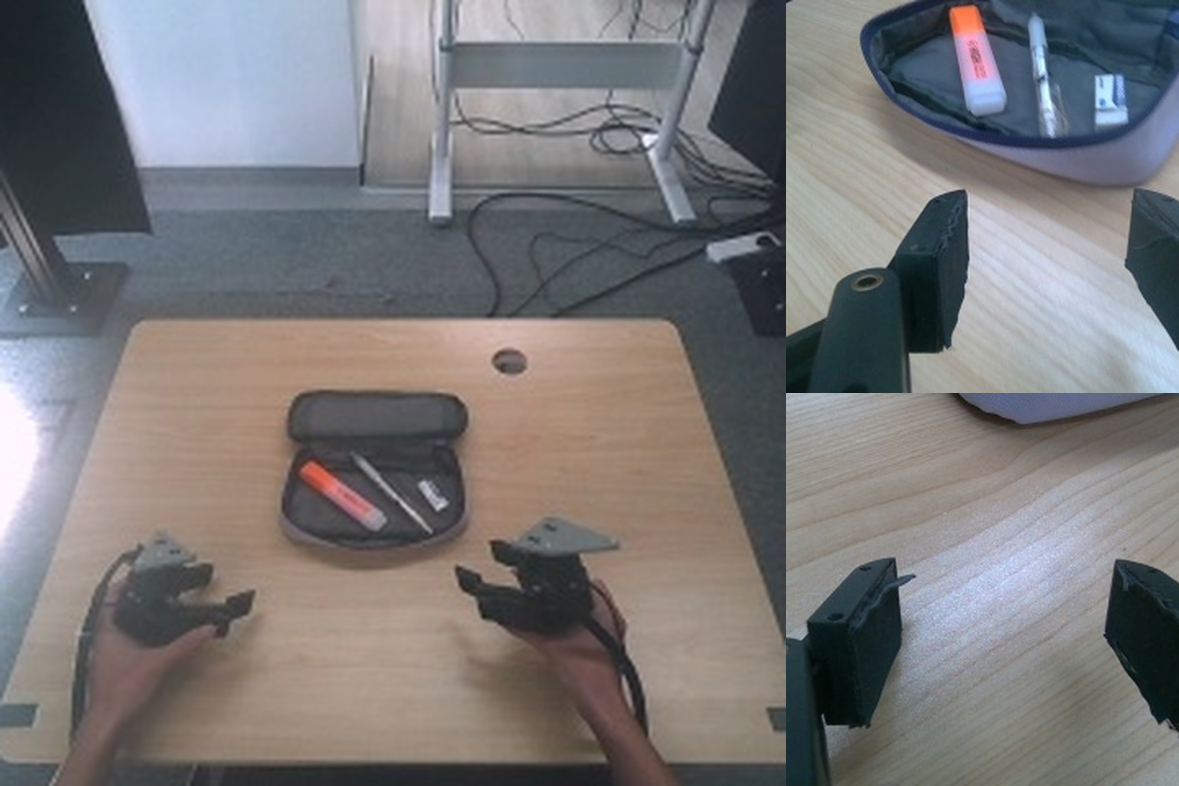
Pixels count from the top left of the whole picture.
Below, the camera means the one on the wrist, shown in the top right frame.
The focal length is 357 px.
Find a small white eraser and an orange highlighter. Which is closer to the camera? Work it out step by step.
Small white eraser: pixel (1110, 92), depth ~ 20.5 cm
Orange highlighter: pixel (976, 58), depth ~ 23.6 cm
Depths: 20.5 < 23.6
Closer: small white eraser
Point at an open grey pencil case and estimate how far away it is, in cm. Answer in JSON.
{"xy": [1132, 161], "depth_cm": 16.8}
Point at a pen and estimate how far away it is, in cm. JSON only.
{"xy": [1042, 74], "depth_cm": 21.5}
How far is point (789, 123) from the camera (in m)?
0.27
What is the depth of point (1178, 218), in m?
0.08
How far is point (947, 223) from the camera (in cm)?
8.1
